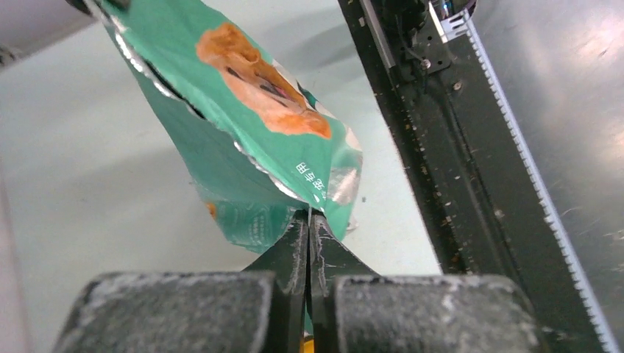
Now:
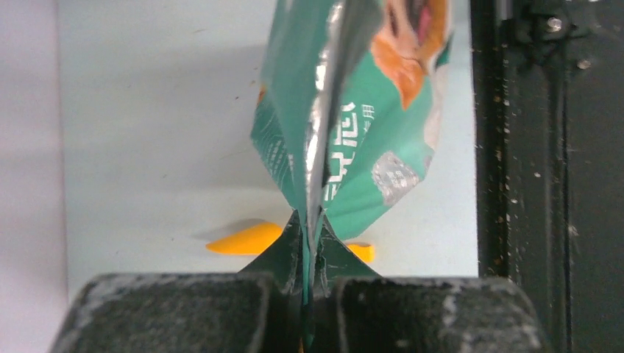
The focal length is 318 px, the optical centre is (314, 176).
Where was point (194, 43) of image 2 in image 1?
[140, 145]
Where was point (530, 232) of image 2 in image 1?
[469, 225]
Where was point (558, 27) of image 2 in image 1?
[428, 65]
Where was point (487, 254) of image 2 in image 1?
[445, 255]
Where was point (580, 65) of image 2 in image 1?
[455, 87]
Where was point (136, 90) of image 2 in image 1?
[91, 202]
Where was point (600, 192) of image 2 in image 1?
[506, 177]
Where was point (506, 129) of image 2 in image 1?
[422, 148]
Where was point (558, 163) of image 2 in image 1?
[468, 163]
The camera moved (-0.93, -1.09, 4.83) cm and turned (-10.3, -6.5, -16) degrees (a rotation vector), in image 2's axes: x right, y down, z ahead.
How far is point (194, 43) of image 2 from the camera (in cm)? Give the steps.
Same point in image 1: (140, 145)
Lens distortion: small
With the camera's turn undone = (140, 145) rotated by (10.3, 6.5, 16) degrees = (200, 47)
Disparity in x = 200 - 194 = 6 px, too small to triangulate
Estimated depth: about 50.6 cm
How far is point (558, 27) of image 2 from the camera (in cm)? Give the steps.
Same point in image 1: (428, 65)
Lens distortion: small
With the camera's turn undone = (428, 65) rotated by (10.3, 6.5, 16) degrees = (520, 35)
Disparity in x = 520 - 558 = -38 px
Pixels from centre = 520 - 314 = 206 px
Depth = (focal length * move right - pixels from centre * move ahead) / disparity = (318 * (-0.93) - 206 * 4.83) / (-38) = (-295.74 - 994.98) / (-38) = -1290.72 / (-38) = 34.0 cm
